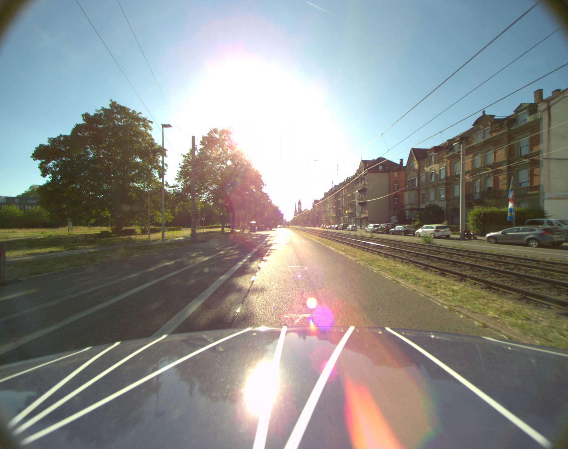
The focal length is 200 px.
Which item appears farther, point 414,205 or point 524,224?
point 414,205

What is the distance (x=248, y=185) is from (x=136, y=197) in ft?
45.9

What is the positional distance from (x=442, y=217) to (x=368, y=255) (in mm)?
34077

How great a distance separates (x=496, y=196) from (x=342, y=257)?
30537 millimetres

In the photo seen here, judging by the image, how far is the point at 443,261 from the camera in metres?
7.83

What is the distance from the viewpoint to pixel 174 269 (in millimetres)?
8076

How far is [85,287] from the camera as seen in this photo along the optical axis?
557 cm

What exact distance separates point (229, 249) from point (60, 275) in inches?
334

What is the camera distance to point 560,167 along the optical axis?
21635 mm

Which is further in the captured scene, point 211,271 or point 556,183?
point 556,183

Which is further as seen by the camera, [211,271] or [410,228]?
[410,228]

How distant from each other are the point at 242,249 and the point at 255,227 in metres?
33.2

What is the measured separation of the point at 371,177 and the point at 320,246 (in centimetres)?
4462

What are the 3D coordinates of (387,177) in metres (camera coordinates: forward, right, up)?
(51.55, 26.58, 12.58)

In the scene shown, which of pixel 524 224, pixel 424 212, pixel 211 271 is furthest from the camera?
pixel 424 212

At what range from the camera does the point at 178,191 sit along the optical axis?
25366 mm

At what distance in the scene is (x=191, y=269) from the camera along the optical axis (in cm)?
803

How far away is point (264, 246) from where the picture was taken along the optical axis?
15.4 metres

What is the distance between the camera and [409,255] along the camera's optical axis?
997 cm

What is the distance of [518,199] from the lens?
23791mm

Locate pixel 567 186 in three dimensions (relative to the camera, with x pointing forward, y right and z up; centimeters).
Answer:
(2167, 3063, 434)

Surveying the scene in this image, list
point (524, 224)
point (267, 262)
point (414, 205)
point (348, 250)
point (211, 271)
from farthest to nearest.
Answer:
point (414, 205)
point (524, 224)
point (348, 250)
point (267, 262)
point (211, 271)

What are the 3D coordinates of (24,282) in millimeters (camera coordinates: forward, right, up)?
(5834, -7613, -1636)
